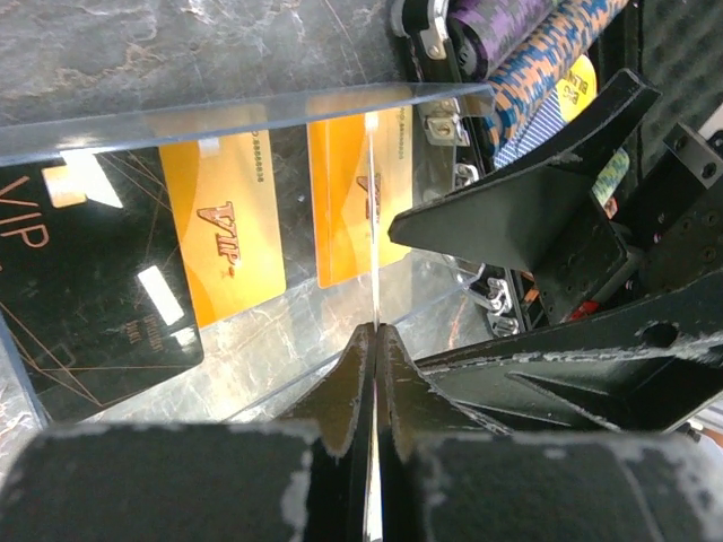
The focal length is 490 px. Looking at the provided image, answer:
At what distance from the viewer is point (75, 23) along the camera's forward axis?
0.156 m

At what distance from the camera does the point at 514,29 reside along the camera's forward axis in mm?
239

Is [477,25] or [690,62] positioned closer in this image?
[477,25]

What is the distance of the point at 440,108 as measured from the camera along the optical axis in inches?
9.57

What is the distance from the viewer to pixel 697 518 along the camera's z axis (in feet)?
0.095

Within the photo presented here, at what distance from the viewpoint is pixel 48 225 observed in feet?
0.458

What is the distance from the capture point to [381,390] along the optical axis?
9.4cm

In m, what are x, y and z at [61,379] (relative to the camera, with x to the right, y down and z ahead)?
(-0.092, 0.034, 0.153)

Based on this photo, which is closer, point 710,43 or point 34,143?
point 34,143

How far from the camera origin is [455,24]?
0.224m

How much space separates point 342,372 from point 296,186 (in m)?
0.145

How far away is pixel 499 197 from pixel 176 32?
14.0 cm

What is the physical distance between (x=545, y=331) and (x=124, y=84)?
16.2 centimetres

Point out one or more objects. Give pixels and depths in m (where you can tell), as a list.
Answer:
- black VIP card [78, 271]: 0.148 m
- clear box [234, 110]

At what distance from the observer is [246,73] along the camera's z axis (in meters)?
0.200

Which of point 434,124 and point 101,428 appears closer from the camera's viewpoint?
point 101,428

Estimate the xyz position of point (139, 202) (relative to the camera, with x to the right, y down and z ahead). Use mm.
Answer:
(-69, -21, 156)

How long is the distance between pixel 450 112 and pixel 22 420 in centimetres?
22.0
